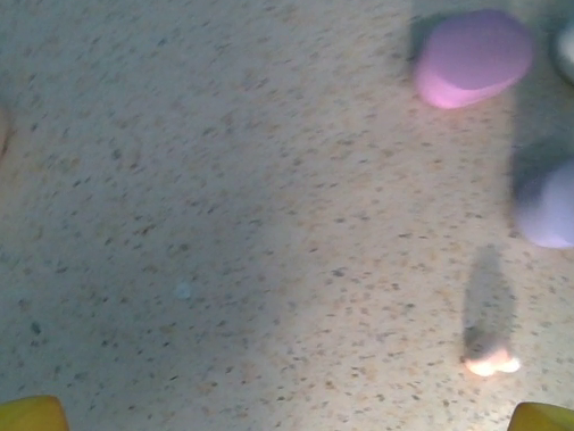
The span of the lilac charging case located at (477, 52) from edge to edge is 4.3 cm.
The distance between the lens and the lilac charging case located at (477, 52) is 21.4 cm.
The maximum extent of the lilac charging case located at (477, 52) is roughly 6.3 cm.
